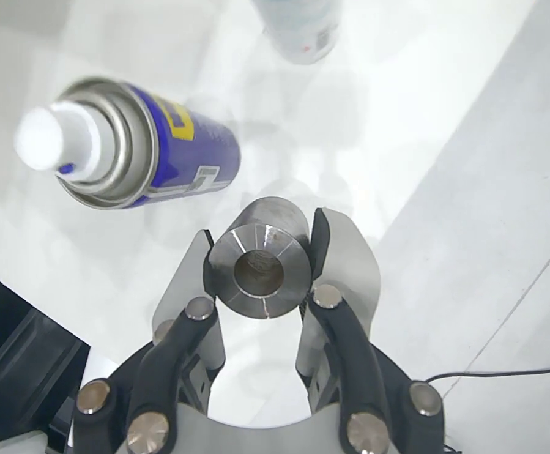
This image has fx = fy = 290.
i need the depth for the white cap at (62,139)
[centimeters] Leave out the unit.
7.5

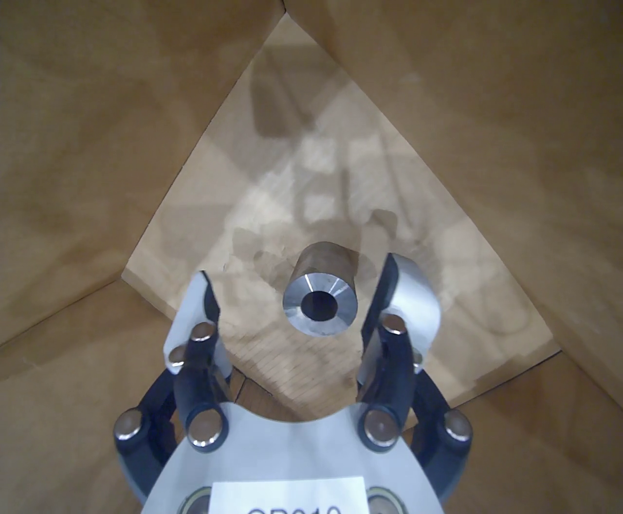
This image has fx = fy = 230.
i need the depth for the box walls at (96,145)
[centimeters] Leave out the unit.
8.4

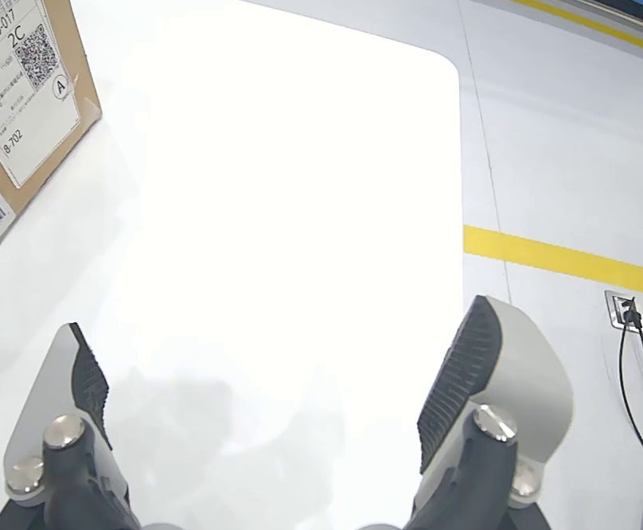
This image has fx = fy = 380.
i need the depth for the point at (559,477)
[centimeters] Leave out the unit.
75.5

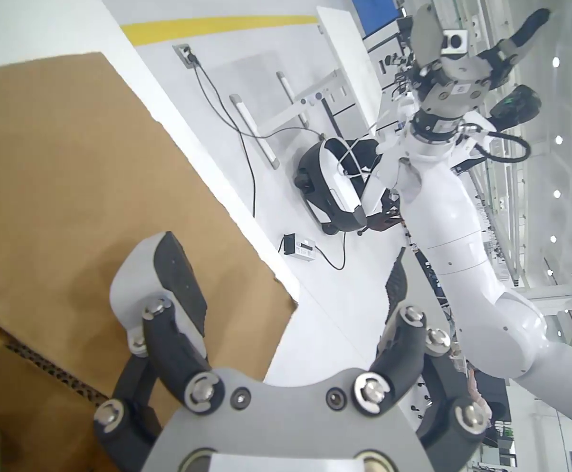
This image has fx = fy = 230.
i need the depth for the black-and-white headset at (334,187)
[centimeters] Leave out the unit.
159.0

